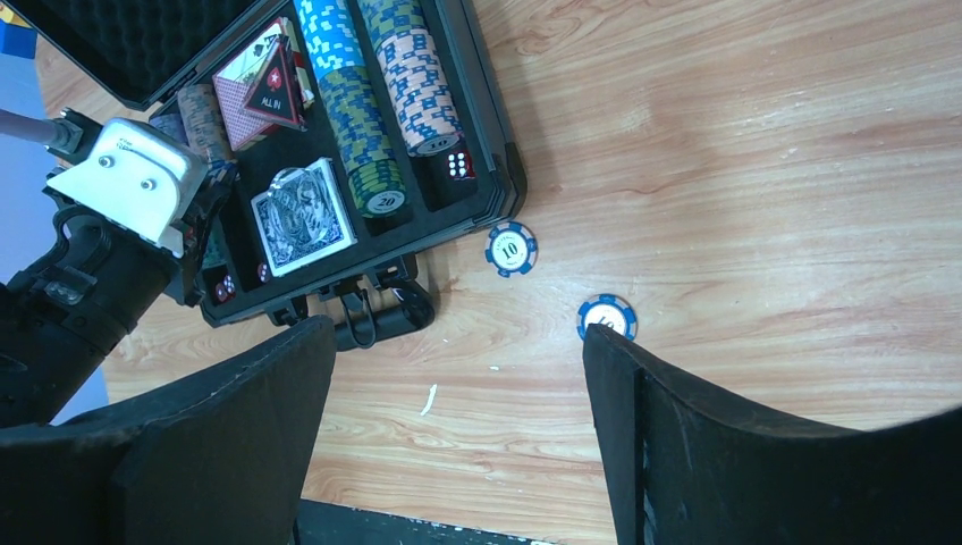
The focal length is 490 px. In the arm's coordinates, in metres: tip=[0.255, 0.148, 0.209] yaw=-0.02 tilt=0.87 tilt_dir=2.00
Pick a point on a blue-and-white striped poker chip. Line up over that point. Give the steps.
Blue-and-white striped poker chip: at (606, 309)
Where the gripper would land: (609, 265)
Offset right in the picture ≈ -0.001 m
Offset up in the picture ≈ -0.029 m
Picture right, in the arm's axes = (cos(yaw), sin(yaw)) = (cos(-0.02), sin(-0.02)) = (1.000, -0.020)
Picture up, in the arm's axes = (-sin(yaw), cos(yaw)) = (0.020, 1.000)
Move = offset right × picture right + offset up × picture up = -0.001 × (1.000, -0.020) + (-0.029) × (0.020, 1.000) = (-0.002, -0.029) m
Goal = tip + move = (0.255, 0.148) + (-0.002, -0.029) = (0.253, 0.119) m
Distance to move = √((-0.002)² + (-0.029)²) = 0.029 m
Lined up before moving (within 0.02 m)? 0.029 ≥ 0.02, so no
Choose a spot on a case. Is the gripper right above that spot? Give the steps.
Case: at (151, 45)
Where the gripper would land: (609, 265)
Offset right in the picture ≈ -0.385 m
Offset up in the picture ≈ 0.185 m
Picture right, in the arm's axes = (cos(yaw), sin(yaw)) = (cos(-0.02), sin(-0.02)) = (1.000, -0.020)
Picture up, in the arm's axes = (-sin(yaw), cos(yaw)) = (0.020, 1.000)
Move = offset right × picture right + offset up × picture up = -0.385 × (1.000, -0.020) + 0.185 × (0.020, 1.000) = (-0.381, 0.193) m
Goal = tip + move = (0.255, 0.148) + (-0.381, 0.193) = (-0.126, 0.341) m
Distance to move = √((-0.381)² + 0.193²) = 0.427 m
Lined up (within 0.02 m)? 0.427 ≥ 0.02, so no
